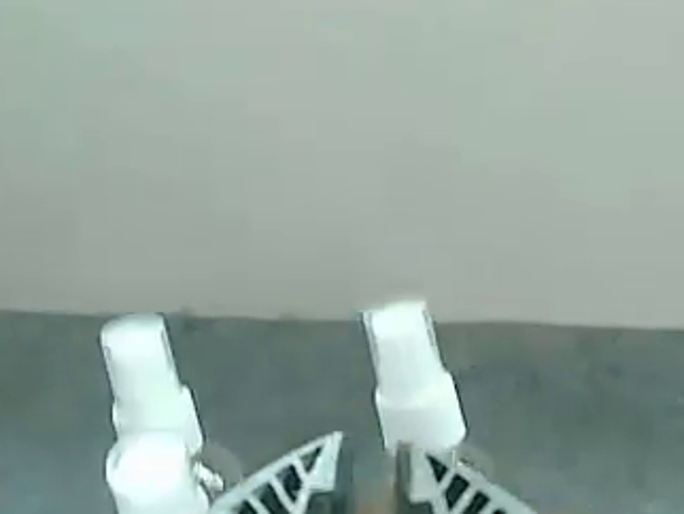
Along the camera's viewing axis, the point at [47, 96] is 47.9 cm out.
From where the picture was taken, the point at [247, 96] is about 45.1 cm away.
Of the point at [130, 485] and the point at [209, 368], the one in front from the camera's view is the point at [130, 485].
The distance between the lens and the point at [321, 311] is 50.6 cm.
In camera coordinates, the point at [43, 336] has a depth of 53.2 cm.
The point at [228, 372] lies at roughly 47.9 cm from the camera.
